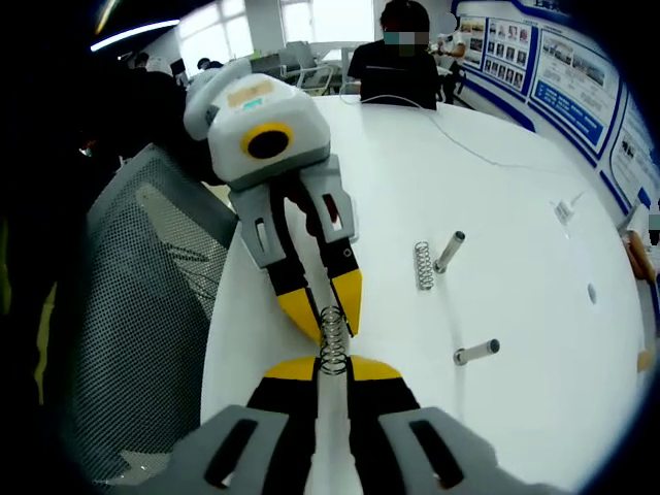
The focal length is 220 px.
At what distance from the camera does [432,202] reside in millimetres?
273

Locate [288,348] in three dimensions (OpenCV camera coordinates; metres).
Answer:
(-0.042, 0.086, 0.184)

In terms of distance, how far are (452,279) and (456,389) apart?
0.380ft

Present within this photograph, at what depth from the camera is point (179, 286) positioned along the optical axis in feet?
0.69

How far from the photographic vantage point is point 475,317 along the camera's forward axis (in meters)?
0.18

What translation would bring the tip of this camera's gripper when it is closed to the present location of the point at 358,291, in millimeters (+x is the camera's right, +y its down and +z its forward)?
(12, -37, 19)

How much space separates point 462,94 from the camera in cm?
254.0

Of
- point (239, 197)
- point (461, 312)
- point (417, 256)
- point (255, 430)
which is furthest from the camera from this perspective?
point (417, 256)

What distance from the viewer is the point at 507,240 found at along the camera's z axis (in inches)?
9.12

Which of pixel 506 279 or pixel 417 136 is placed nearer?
pixel 506 279

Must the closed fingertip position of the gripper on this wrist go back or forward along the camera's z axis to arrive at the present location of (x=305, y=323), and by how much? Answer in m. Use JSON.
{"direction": "forward", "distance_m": 0.018}

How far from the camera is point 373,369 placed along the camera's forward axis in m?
0.08

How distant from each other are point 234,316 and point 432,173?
34.4 centimetres

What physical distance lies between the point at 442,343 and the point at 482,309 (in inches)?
2.45

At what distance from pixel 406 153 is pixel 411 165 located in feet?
0.14

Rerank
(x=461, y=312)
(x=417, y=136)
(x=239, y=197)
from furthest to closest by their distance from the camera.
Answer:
(x=417, y=136) > (x=461, y=312) > (x=239, y=197)

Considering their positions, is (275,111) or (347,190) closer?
(275,111)

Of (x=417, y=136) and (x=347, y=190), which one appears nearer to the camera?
(x=347, y=190)

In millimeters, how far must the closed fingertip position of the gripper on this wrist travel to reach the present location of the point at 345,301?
35

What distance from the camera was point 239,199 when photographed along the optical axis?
14.3 cm

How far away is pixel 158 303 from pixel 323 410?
19.7 centimetres

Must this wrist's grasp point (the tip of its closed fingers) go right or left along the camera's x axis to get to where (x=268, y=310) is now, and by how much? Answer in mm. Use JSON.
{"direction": "left", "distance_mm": 69}

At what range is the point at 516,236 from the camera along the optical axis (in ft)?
0.77

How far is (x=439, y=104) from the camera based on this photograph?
52.6 centimetres

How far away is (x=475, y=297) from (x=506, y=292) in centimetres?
5.0

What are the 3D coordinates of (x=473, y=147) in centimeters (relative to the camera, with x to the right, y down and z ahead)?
(30.9, -23.6, 36.3)

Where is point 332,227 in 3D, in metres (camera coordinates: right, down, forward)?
(-0.001, -0.018, 0.143)
